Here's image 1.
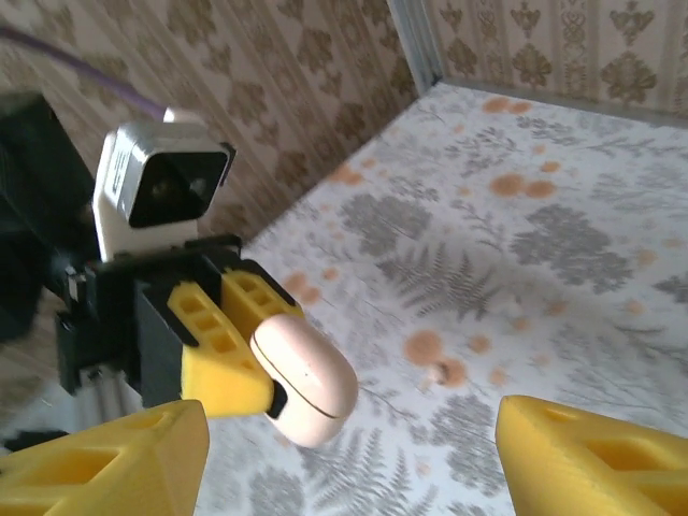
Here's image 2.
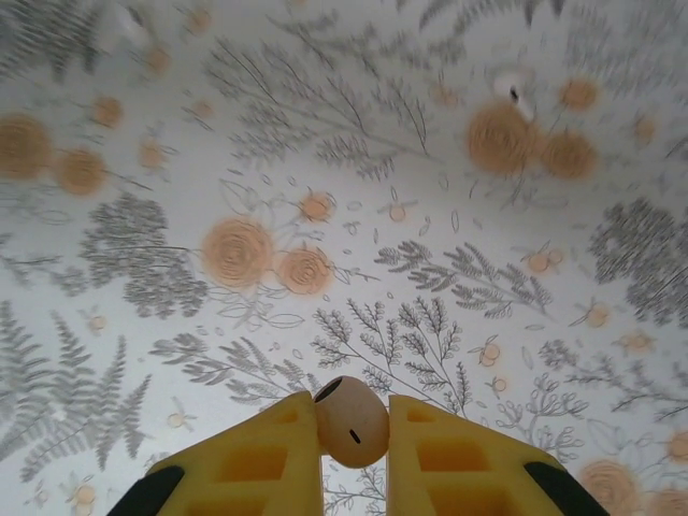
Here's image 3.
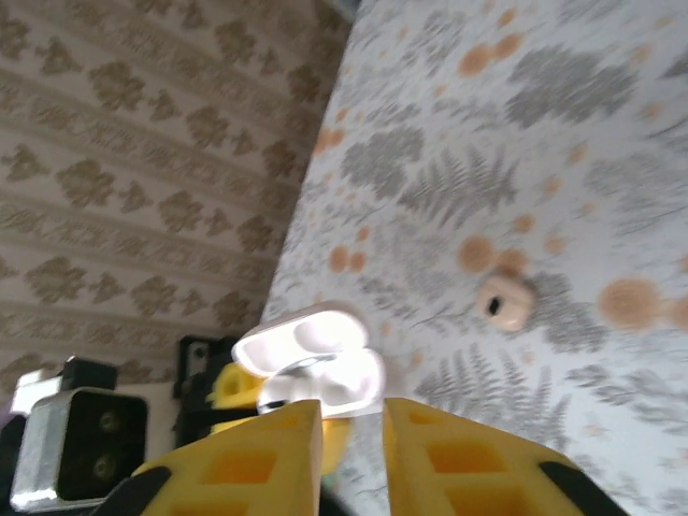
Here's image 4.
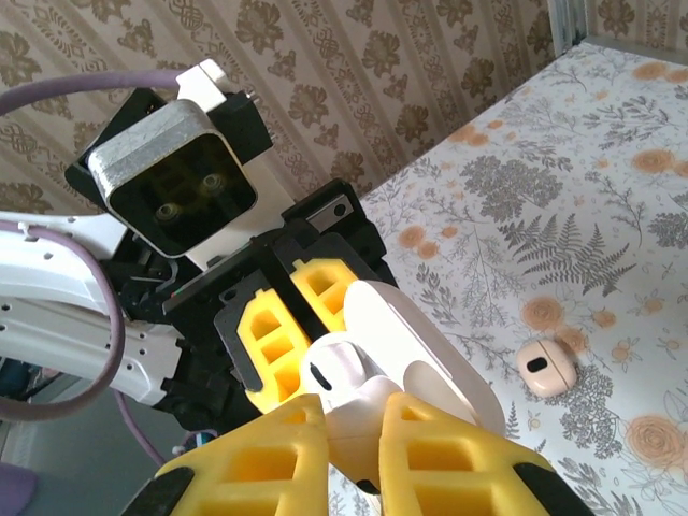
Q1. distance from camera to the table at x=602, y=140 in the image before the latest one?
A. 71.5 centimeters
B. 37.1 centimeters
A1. B.

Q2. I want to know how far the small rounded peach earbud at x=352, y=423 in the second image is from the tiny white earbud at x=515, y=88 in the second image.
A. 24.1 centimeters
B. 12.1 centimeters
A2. A.

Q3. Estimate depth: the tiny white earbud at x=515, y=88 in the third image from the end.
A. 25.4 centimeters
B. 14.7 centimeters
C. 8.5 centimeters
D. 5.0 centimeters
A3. A.

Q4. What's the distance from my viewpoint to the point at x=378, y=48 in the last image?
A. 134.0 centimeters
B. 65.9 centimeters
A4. B.

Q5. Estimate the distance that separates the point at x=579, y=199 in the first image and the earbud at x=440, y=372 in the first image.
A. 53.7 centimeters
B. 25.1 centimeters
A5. B.

